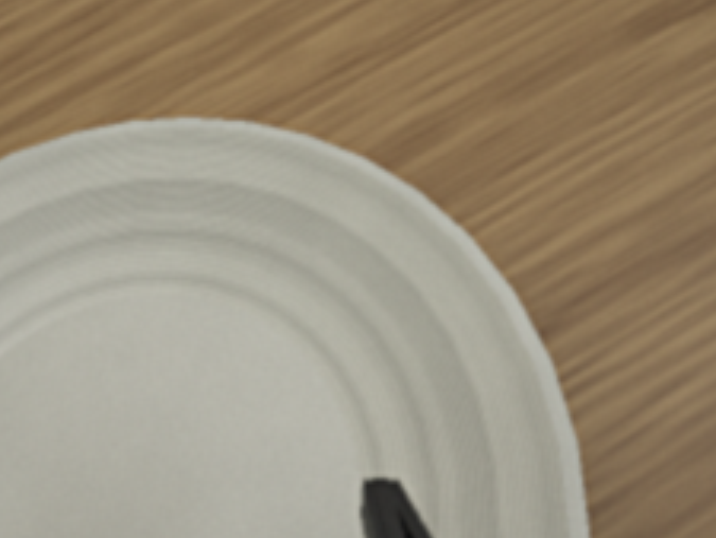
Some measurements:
camera to pixel <386, 14> distance pls
Options: 6.0 inches | 10.4 inches
10.4 inches
I want to know how far the plate at <141, 469> is from the camera.
Options: 14.5 inches | 7.5 inches | 27.7 inches
7.5 inches
Where along the depth axis is pixel <345, 386>, counting from the camera?
Options: 11.2 inches | 3.7 inches | 7.7 inches | 5.3 inches
7.7 inches
Estimate the true distance between pixel <523, 402> and the plate at <141, 469>.
Options: 3.2 inches | 4.6 inches
3.2 inches
Is pixel <523, 402> more remote from the camera than pixel <310, 141>?
Options: No | Yes
No
